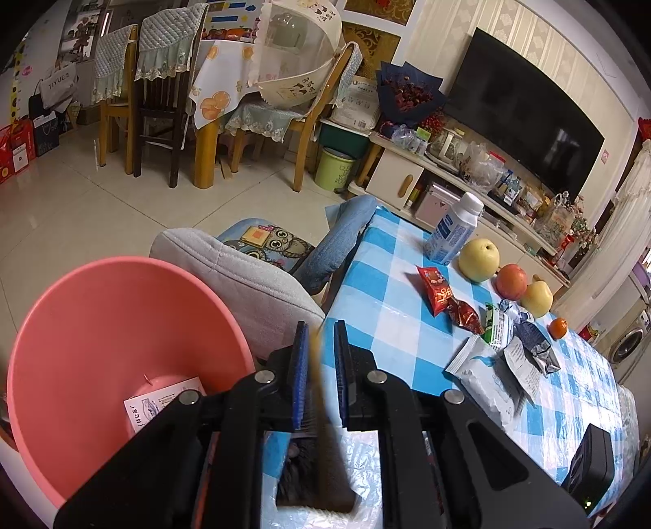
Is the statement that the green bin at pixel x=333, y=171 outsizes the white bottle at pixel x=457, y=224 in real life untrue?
no

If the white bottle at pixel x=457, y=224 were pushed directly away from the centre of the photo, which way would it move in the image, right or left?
right

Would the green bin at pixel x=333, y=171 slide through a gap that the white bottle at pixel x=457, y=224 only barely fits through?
no

